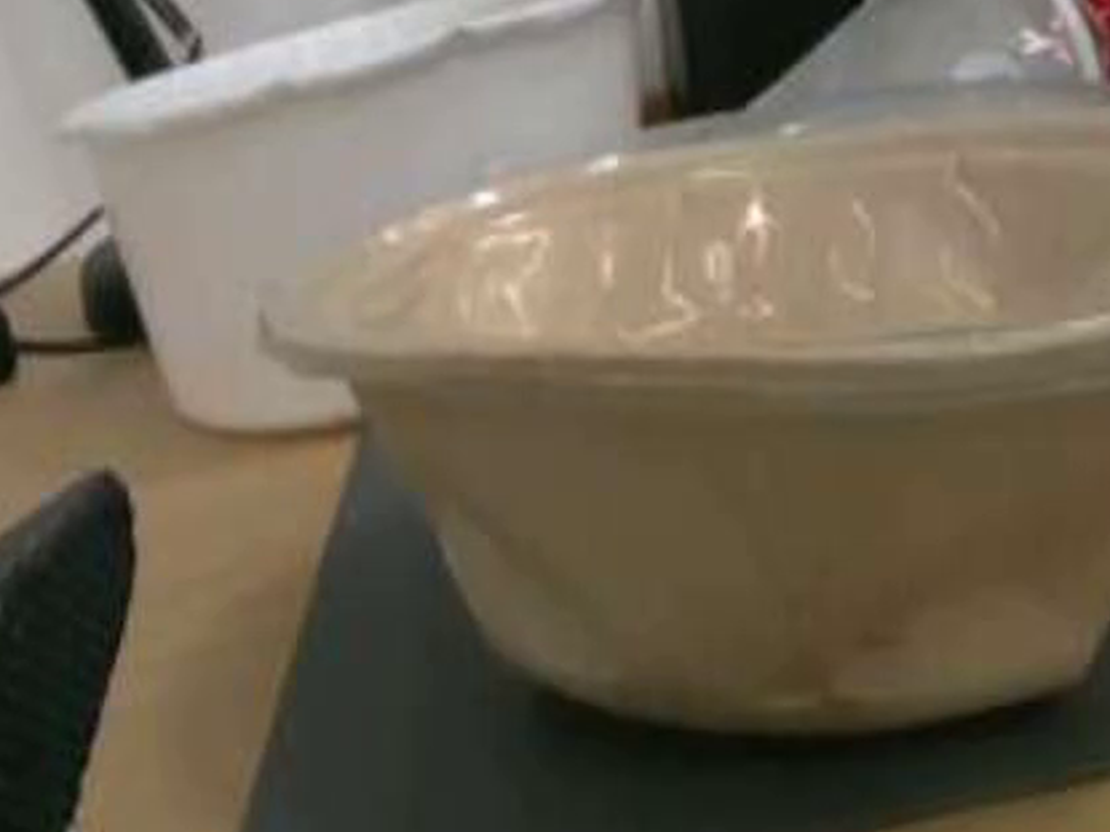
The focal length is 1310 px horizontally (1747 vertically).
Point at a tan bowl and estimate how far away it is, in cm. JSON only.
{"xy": [825, 426], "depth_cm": 18.7}
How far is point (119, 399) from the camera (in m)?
0.53
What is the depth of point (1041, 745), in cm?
21.7
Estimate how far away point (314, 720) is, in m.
0.27
